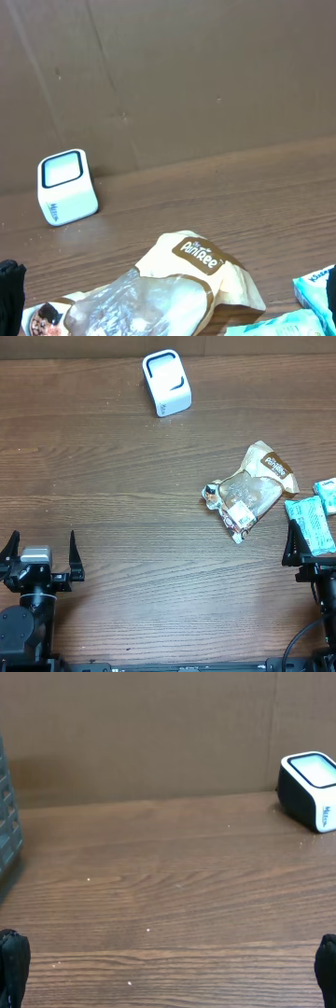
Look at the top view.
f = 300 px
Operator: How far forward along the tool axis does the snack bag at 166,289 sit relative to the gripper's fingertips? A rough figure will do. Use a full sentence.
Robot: In the gripper's forward direction, the gap from the tips to the snack bag at 166,289 measures 15 centimetres.
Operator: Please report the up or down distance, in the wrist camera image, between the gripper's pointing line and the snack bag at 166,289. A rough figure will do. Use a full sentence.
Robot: The gripper's vertical error to the snack bag at 166,289, expressed in its own frame, is 16 centimetres down.
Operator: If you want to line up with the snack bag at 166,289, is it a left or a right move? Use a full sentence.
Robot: With the gripper as reference, the snack bag at 166,289 sits to the left.
